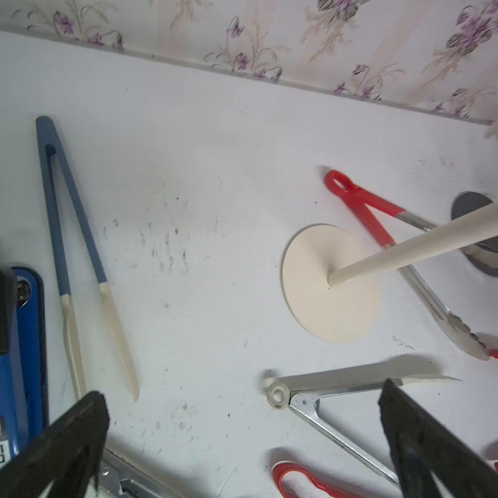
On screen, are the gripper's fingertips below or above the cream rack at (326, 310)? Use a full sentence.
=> The gripper's fingertips appear below the cream rack at (326, 310) in the photo.
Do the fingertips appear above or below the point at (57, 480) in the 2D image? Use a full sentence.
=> In the 2D image, the fingertips are above the point at (57, 480).
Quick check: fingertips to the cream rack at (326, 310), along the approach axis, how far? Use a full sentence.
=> The approach depth from the fingertips to the cream rack at (326, 310) is about 205 mm.
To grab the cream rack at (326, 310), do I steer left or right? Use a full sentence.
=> Compared with the jaws, the cream rack at (326, 310) is off to the right.
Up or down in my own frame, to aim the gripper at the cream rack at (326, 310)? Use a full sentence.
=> To aim directly at the cream rack at (326, 310), the end effector must shift, in its own frame, down.
